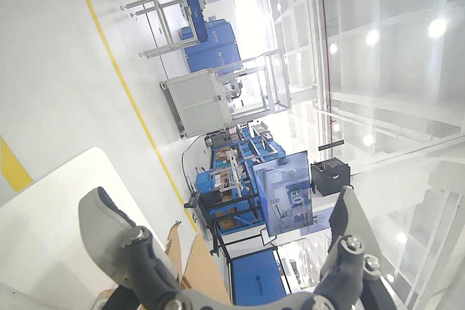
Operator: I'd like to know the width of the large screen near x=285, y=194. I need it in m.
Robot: about 0.785 m
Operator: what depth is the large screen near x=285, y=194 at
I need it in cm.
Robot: about 295.3 cm
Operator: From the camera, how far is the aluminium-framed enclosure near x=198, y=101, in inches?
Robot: about 119.7 in
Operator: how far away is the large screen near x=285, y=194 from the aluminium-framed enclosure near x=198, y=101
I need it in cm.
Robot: about 199.1 cm
